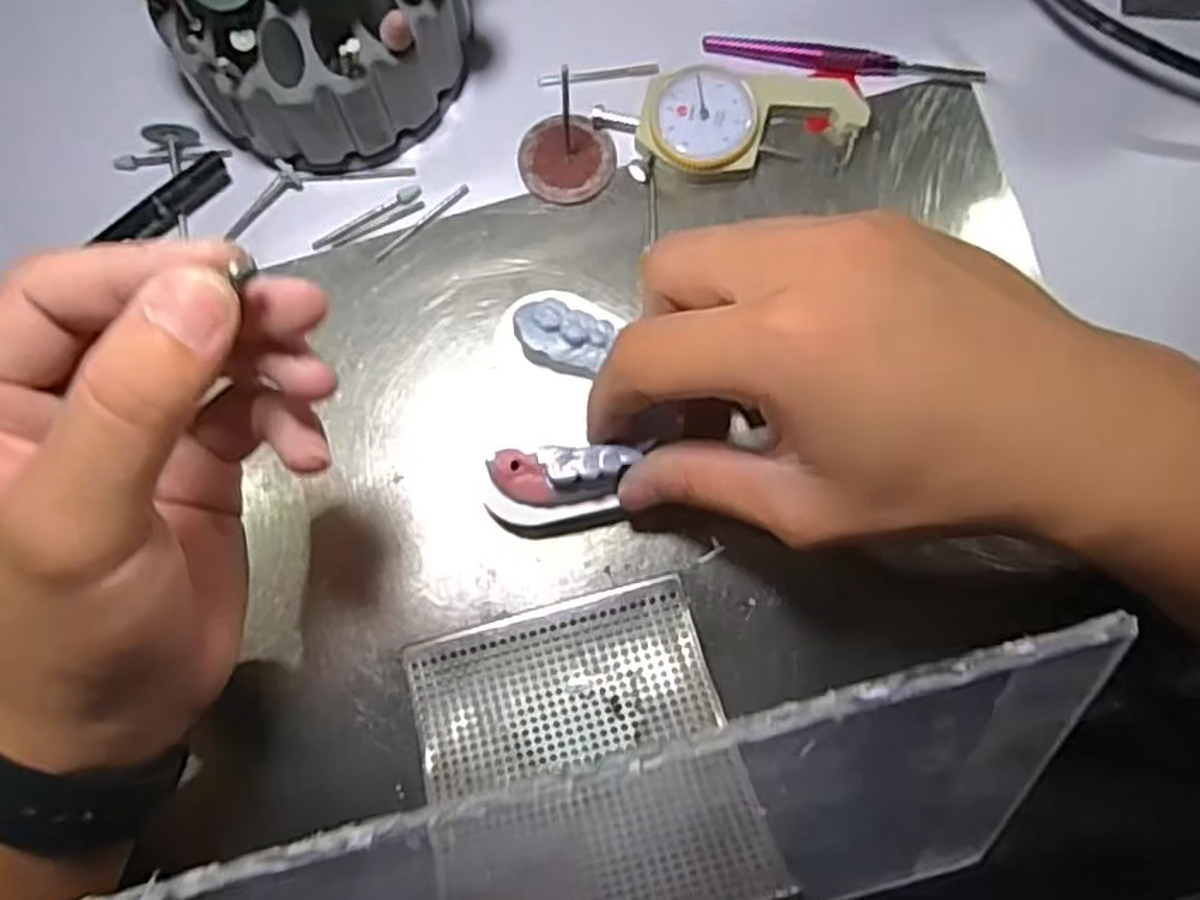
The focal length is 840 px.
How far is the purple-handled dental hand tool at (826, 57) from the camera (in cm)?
30.3
